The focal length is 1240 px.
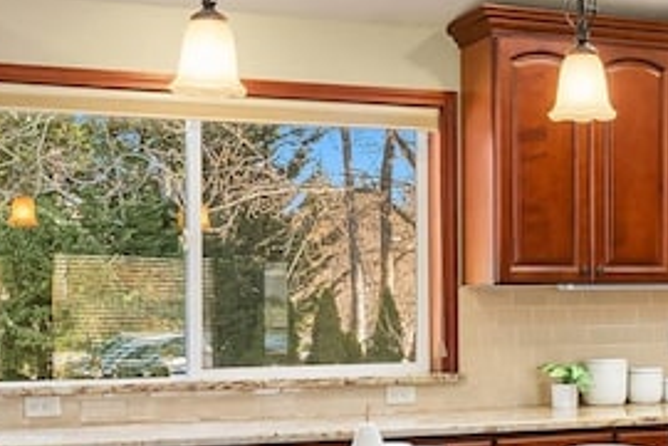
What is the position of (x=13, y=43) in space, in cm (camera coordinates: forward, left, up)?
(458, 111, 62)

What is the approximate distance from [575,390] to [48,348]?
6.59 feet

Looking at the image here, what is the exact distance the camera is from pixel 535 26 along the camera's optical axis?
473 centimetres

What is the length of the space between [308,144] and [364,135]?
0.24 metres

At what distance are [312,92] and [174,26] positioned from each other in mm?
561

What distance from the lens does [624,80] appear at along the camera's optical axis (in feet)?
15.8

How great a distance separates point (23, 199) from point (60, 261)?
0.83 ft

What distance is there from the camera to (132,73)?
184 inches

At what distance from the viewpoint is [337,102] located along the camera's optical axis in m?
4.88

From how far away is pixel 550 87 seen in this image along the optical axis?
15.5ft

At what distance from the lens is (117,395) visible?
4.52 m

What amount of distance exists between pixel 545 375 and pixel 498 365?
0.68 ft

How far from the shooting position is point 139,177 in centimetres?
476

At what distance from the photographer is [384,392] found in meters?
4.77

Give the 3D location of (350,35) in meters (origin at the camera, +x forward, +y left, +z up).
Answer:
(4.92, -0.07, 0.72)

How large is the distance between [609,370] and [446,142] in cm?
113

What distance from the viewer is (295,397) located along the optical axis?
15.4ft

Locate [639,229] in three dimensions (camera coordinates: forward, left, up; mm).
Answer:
(4792, -1202, -20)
